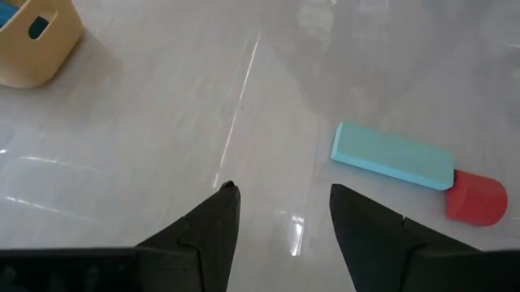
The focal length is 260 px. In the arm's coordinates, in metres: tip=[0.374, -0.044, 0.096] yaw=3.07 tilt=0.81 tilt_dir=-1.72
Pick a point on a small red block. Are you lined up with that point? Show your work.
Small red block: pixel (477, 195)
Going straight down, the gripper lands at: (267, 229)
Error right in the picture: about 0.149 m
Error up in the picture: about 0.022 m
Picture right, in the arm's axes = (cos(yaw), sin(yaw)) = (cos(3.07), sin(3.07)) = (-0.997, 0.072)
Picture up, in the arm's axes = (-sin(yaw), cos(yaw)) = (-0.072, -0.997)
Move = error right * picture right + error up * picture up = 0.149 * (-0.997, 0.072) + 0.022 * (-0.072, -0.997) = (-0.150, -0.011) m
New position = tip + move = (0.374, -0.044) + (-0.150, -0.011) = (0.224, -0.055) m
Length of the move = sqrt((-0.150)^2 + (-0.011)^2) = 0.150 m
Lined up (within 0.02 m)? 0.150 >= 0.02, so no
